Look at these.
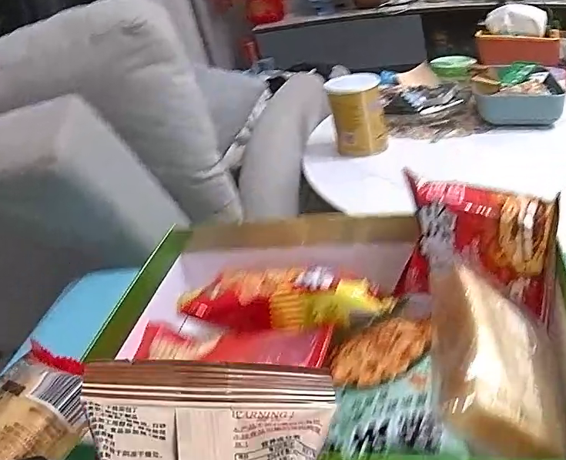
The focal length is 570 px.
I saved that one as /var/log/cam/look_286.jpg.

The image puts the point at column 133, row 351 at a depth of 36 cm.
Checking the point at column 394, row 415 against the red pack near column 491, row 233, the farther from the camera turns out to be the red pack near column 491, row 233.
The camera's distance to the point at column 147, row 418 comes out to 13 cm.
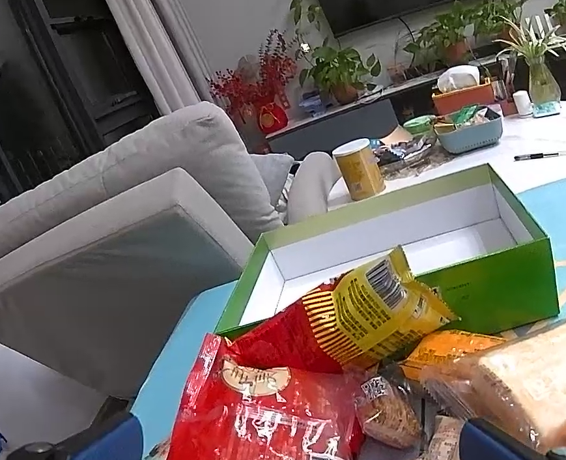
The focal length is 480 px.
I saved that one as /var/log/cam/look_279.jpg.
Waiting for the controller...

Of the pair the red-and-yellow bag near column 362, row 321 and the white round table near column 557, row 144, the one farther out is the white round table.
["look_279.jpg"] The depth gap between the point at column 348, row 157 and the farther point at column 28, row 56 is 74 cm.
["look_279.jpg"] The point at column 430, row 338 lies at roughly 33 cm from the camera.
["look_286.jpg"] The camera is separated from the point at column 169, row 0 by 217 cm.
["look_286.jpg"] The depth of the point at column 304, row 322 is 34 cm.
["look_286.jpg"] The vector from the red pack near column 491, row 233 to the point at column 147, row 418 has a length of 27 cm.
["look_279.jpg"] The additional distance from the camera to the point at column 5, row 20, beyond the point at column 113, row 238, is 105 cm.
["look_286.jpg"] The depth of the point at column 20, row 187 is 46 cm.
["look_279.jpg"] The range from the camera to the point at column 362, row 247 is 55 cm.
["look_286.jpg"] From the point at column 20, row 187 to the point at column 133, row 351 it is 20 cm.
